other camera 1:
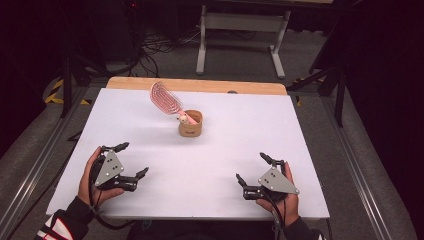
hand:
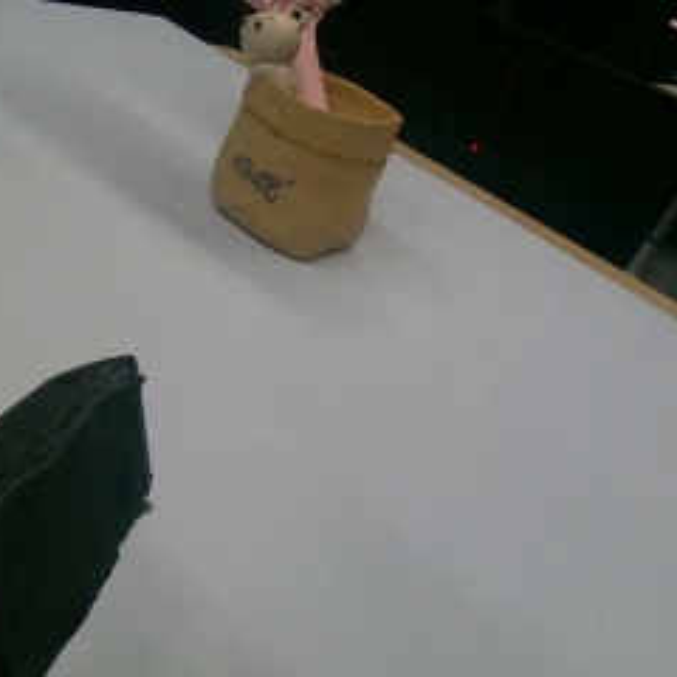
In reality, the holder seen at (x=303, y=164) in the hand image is 77 mm wide.
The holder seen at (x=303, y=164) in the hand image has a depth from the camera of 288 mm.
